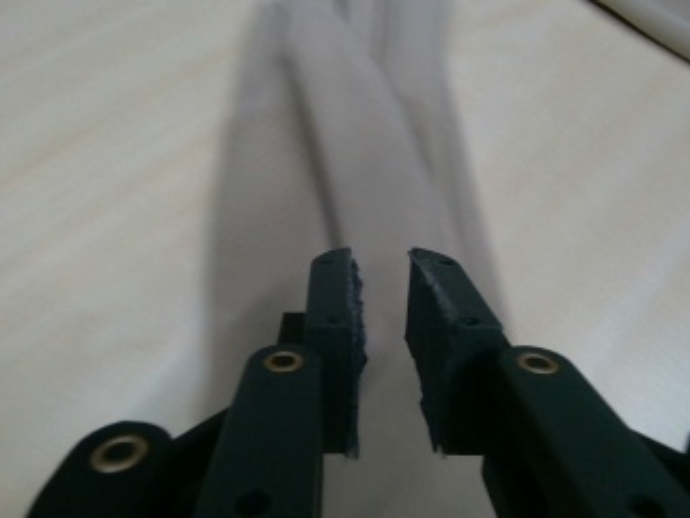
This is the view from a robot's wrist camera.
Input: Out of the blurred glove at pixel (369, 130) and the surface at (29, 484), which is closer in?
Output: Should be the surface at (29, 484).
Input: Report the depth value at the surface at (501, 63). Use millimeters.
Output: It's 198 mm away.
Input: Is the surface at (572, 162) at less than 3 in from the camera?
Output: no
